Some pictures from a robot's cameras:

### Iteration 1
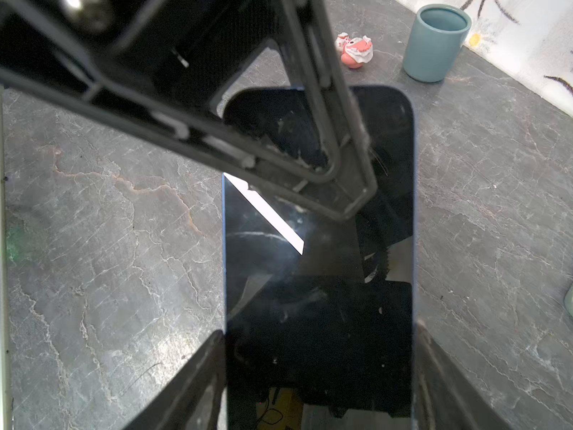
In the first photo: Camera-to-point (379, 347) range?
88 mm

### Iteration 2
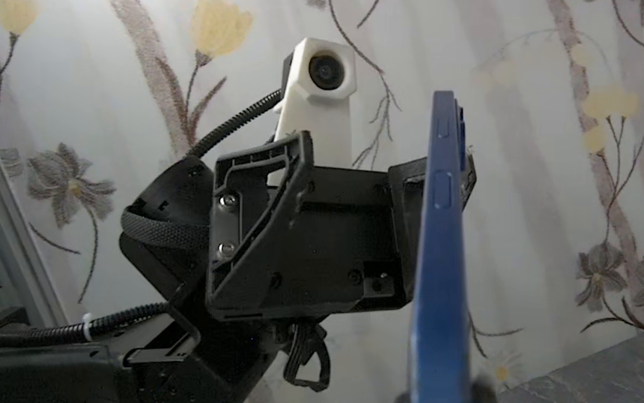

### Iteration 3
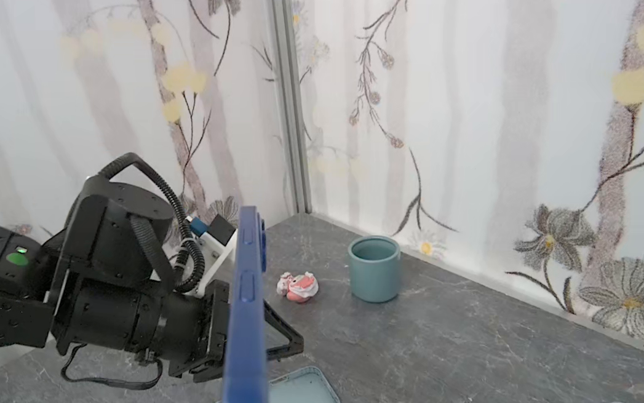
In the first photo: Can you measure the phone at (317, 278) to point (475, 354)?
214 mm
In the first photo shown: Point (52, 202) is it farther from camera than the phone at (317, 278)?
yes
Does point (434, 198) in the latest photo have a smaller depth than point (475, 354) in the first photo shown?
no
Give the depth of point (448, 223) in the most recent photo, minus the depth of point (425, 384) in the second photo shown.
677 mm
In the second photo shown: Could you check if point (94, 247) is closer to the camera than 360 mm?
no
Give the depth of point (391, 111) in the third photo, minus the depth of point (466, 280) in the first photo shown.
537 mm
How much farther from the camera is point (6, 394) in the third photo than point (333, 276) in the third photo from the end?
429 mm
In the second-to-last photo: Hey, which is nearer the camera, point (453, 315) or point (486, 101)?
point (453, 315)
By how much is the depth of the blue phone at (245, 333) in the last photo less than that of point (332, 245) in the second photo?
178 mm
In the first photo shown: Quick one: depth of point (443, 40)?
298 mm
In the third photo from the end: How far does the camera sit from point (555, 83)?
335 mm
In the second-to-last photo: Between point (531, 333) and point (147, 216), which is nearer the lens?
point (147, 216)
